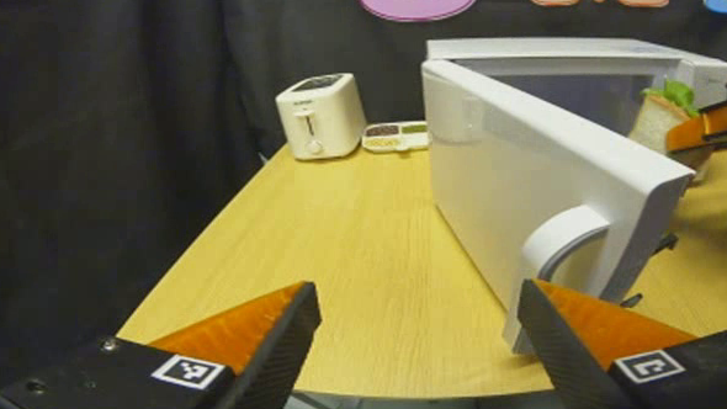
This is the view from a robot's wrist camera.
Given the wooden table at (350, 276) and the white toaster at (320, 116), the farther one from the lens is the white toaster.
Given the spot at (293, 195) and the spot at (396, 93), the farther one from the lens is the spot at (396, 93).
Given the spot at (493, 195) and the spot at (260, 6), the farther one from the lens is the spot at (260, 6).
